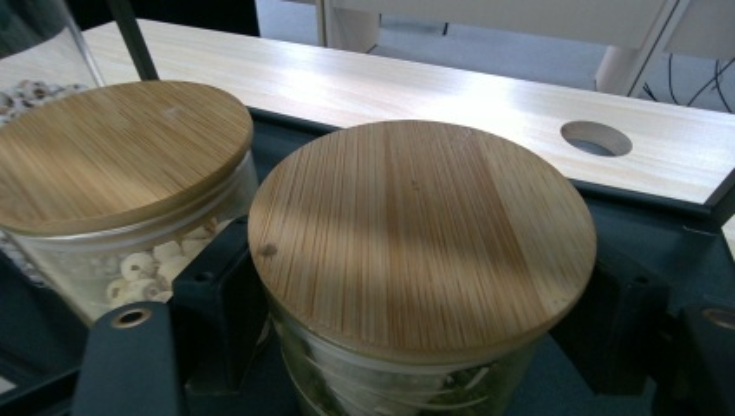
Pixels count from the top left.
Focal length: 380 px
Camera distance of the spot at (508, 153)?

0.099 m

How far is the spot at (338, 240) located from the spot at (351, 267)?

0.008 m

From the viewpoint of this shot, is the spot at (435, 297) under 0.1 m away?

Yes

